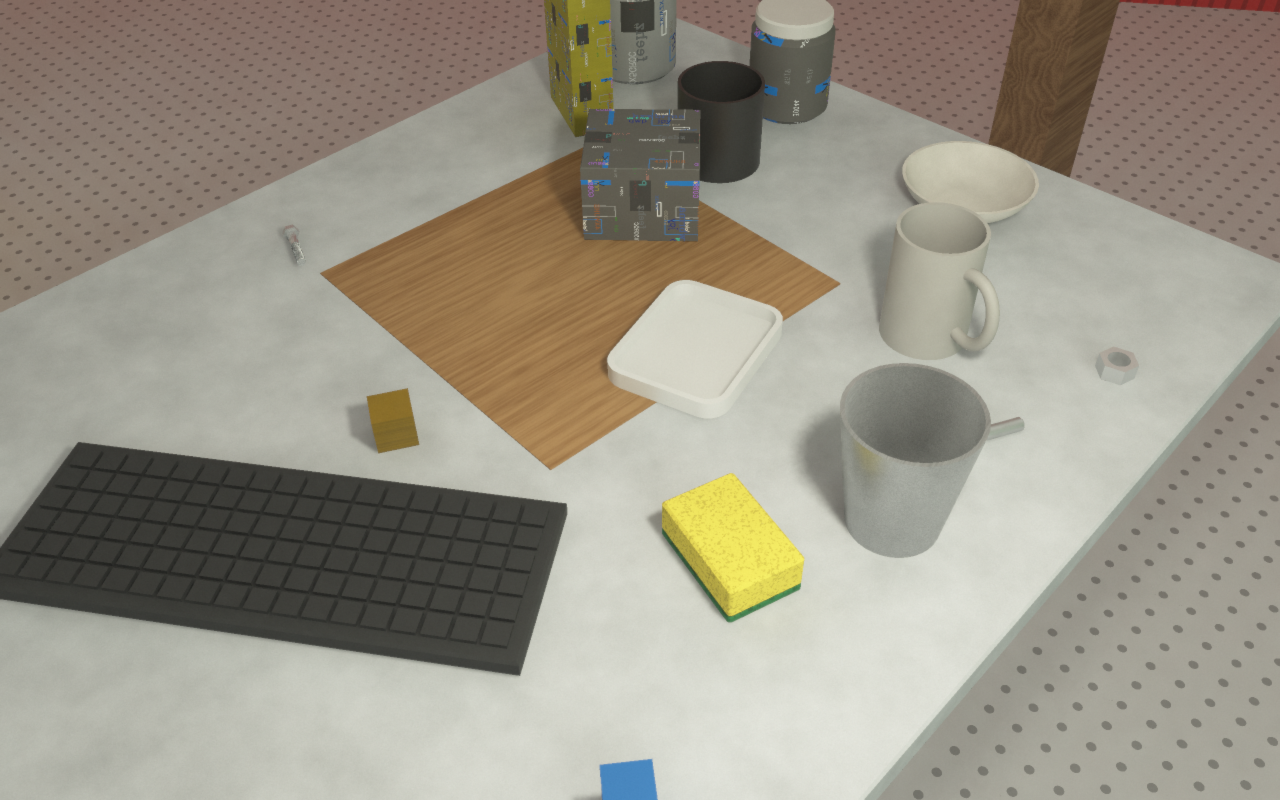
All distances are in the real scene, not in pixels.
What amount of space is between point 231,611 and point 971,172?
74.5 centimetres

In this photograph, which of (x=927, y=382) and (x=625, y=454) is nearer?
(x=927, y=382)

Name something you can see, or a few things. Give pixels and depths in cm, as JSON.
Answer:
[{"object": "box", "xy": [641, 175], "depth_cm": 96.5}, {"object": "cup", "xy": [912, 431], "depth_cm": 76.7}]

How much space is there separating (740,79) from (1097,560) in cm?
102.4

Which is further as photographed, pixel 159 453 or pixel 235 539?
pixel 159 453

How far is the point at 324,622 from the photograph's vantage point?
707 mm

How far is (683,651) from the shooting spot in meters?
0.705

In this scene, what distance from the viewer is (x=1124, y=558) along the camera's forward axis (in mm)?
1726

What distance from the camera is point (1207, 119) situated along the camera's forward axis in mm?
2638

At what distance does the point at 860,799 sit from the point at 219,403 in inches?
21.36

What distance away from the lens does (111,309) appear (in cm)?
95.4

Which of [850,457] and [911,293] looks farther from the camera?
[911,293]

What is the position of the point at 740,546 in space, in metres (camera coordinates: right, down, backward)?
(0.063, 0.092, -0.723)

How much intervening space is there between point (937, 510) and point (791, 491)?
0.114 meters

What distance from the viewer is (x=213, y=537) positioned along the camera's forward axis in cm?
75.4

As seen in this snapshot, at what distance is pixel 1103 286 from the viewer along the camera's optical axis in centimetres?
95.9

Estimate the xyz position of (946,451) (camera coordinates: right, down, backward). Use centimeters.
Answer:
(20.0, 3.4, -75.6)

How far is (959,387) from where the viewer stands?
0.730 meters
